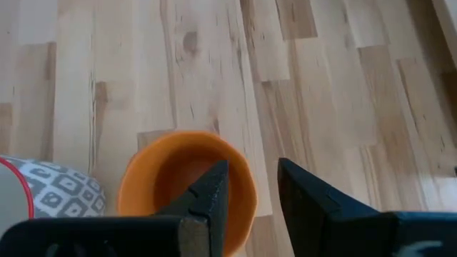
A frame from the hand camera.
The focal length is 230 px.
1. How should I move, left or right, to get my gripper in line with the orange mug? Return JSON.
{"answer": "left"}
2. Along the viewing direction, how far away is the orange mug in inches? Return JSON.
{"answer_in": 8.2}
